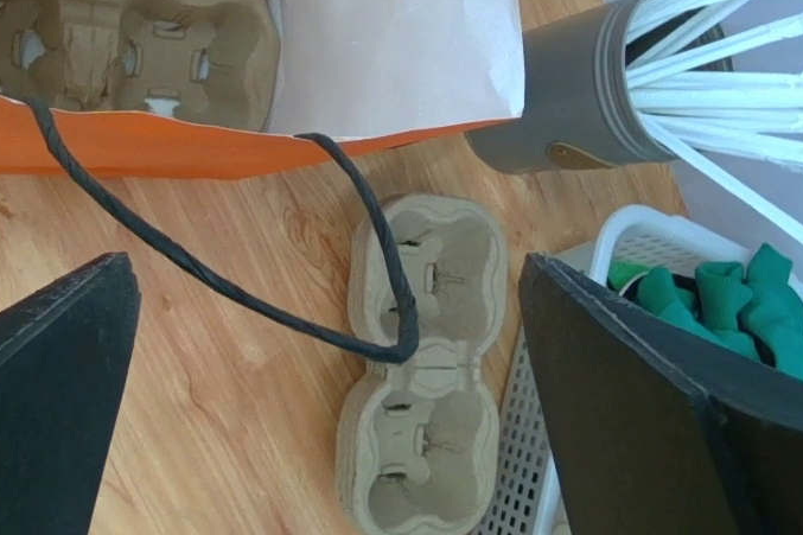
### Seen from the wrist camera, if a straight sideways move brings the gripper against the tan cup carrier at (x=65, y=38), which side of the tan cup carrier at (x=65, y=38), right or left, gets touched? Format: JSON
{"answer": "right"}

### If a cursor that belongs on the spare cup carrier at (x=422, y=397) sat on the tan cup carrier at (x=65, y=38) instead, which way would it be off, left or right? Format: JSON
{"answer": "left"}

